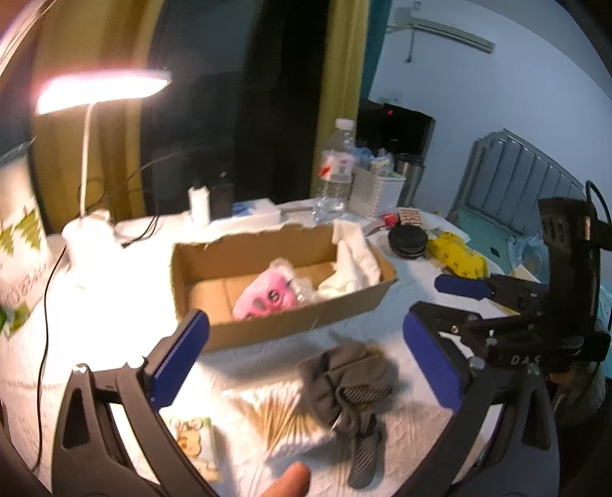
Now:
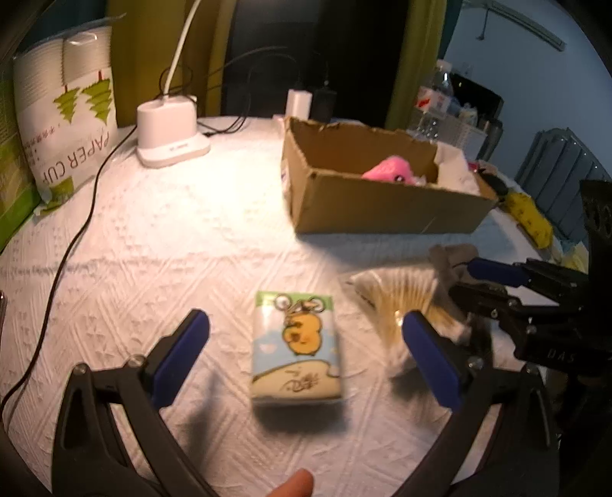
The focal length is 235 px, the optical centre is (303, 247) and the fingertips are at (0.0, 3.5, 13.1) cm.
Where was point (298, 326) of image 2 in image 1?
[185, 439]
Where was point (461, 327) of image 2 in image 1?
[322, 433]
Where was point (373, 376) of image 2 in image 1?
[256, 464]
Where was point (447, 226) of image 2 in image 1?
[342, 315]
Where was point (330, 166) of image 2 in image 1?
[223, 274]
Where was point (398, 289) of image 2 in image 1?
[264, 405]
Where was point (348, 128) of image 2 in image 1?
[232, 238]
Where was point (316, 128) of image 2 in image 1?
[201, 247]
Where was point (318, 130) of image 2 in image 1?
[203, 249]
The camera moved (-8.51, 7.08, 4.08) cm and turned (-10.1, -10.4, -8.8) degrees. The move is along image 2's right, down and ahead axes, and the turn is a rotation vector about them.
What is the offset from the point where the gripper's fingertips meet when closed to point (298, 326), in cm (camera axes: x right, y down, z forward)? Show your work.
Match in image 1: (185, 439)
Lens distortion: too large to triangulate
Estimated depth: about 11.9 cm
Right of the camera: about -0.3 cm
Down from the camera: about 4.2 cm
Offset = (right, down, depth) - fingertips = (-0.3, 4.2, 11.9) - (0.0, 3.5, 13.1) = (-0.3, 0.7, -1.2) cm
Between the fingers? yes
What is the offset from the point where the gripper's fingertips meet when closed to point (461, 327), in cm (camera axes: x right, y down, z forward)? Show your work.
Match in image 1: (322, 433)
Lens distortion: too large to triangulate
Estimated depth: about 12.5 cm
Right of the camera: about 10.6 cm
Down from the camera: about 5.4 cm
Offset = (right, down, depth) - fingertips = (10.6, 5.4, 12.5) - (0.0, 3.5, 13.1) = (10.6, 1.9, -0.6) cm
Between the fingers? no
